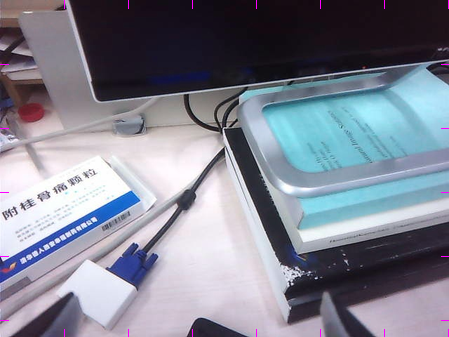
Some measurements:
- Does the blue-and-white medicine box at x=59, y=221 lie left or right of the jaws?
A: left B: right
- A
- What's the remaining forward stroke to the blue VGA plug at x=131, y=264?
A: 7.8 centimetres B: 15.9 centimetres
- B
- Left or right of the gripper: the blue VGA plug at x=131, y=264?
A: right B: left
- B
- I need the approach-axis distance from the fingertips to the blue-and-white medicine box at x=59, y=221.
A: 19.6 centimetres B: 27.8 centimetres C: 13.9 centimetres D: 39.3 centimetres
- A
